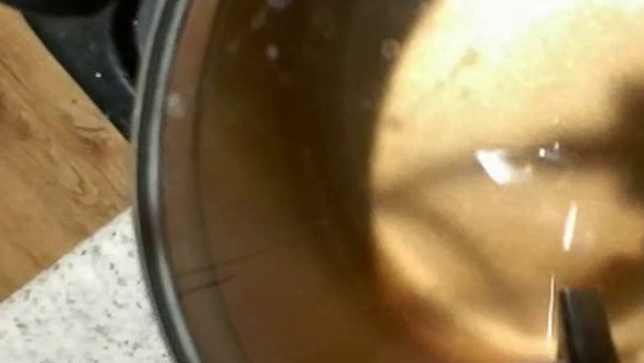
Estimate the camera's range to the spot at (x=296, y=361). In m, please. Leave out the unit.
0.277
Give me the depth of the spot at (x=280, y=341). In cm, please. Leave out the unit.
27.5
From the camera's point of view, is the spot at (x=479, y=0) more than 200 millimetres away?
yep
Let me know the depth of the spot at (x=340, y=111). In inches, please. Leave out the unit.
12.6
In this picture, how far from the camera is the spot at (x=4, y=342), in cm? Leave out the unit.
49.2
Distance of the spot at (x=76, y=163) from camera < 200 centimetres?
yep
